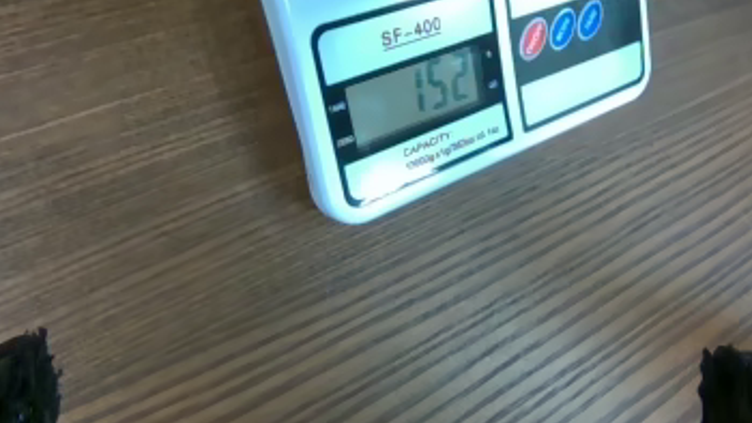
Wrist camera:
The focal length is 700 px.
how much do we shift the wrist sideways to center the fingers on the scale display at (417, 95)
right 0.3 inches

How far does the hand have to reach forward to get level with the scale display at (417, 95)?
5.0 inches

